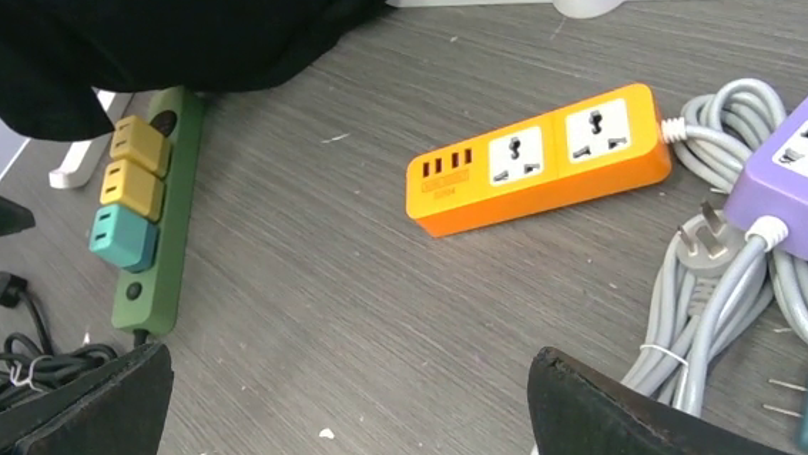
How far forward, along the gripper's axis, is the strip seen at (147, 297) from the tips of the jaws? 232 millimetres
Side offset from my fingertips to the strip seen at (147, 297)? 167 millimetres to the left
